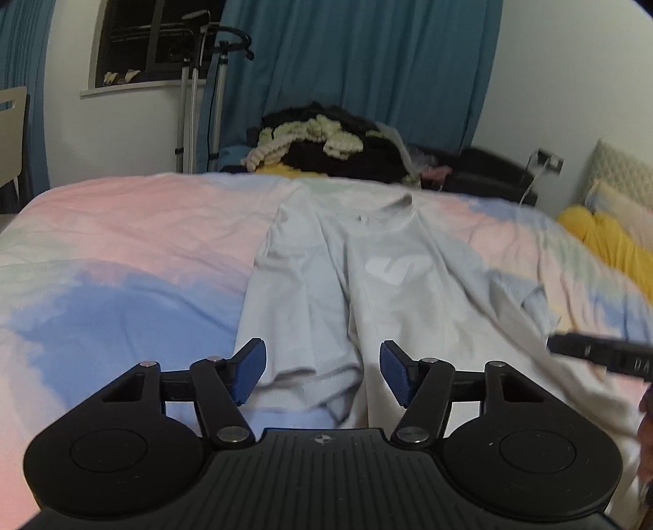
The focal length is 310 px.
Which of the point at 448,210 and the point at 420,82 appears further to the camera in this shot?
the point at 420,82

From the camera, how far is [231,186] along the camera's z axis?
52.2cm

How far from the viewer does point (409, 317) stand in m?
0.308

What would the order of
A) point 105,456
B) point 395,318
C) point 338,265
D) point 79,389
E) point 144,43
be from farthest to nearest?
1. point 144,43
2. point 338,265
3. point 395,318
4. point 79,389
5. point 105,456

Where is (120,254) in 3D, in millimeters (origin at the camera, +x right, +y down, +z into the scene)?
(-242, -22, 310)

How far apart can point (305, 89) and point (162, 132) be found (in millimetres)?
764

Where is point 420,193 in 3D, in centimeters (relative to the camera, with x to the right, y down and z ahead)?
(24.0, -19.5, 71.0)

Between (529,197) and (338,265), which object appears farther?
(529,197)

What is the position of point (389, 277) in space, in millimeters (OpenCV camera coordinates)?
(84, 5, 377)

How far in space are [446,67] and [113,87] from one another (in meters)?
1.876

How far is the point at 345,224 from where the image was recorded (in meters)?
0.487

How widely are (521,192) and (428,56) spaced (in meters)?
0.950

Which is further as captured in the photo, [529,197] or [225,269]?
[529,197]

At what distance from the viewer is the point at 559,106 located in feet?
3.571

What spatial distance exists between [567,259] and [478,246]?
325 millimetres

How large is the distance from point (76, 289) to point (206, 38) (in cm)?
118.4

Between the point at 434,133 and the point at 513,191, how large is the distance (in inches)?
29.05

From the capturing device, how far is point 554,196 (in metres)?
1.267

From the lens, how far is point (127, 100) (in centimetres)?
111.9

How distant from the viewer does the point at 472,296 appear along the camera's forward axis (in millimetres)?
367

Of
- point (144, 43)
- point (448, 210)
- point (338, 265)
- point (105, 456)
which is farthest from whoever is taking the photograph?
point (144, 43)

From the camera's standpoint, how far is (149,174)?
1358 mm

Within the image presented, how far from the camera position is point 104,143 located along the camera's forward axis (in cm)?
118.6
